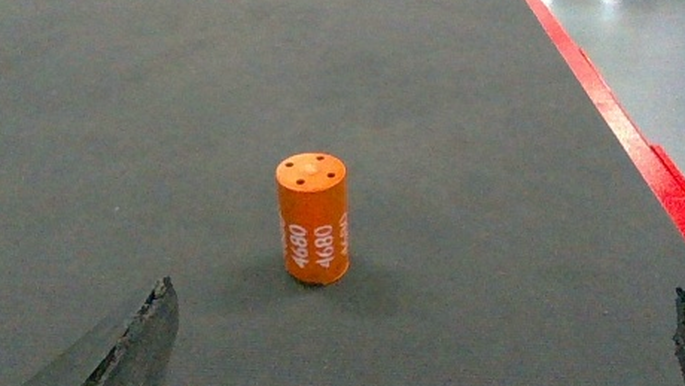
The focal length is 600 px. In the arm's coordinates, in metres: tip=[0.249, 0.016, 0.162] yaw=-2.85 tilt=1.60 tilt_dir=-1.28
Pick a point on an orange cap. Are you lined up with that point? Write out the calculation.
Orange cap: at (313, 216)
Going straight down, the gripper lands: below the picture
Error right in the picture ≈ -0.047 m
Error up in the picture ≈ 0.221 m
Picture right, in the arm's axes = (cos(yaw), sin(yaw)) = (cos(-2.85), sin(-2.85)) = (-0.958, -0.287)
Picture up, in the arm's axes = (-sin(yaw), cos(yaw)) = (0.287, -0.958)
Move = error right * picture right + error up * picture up = -0.047 * (-0.958, -0.287) + 0.221 * (0.287, -0.958) = (0.108, -0.198) m
Goal = tip + move = (0.249, 0.016) + (0.108, -0.198) = (0.357, -0.182) m
Length of the move = sqrt(0.108^2 + (-0.198)^2) = 0.226 m
Lined up (within 0.02 m)? 0.226 >= 0.02, so no
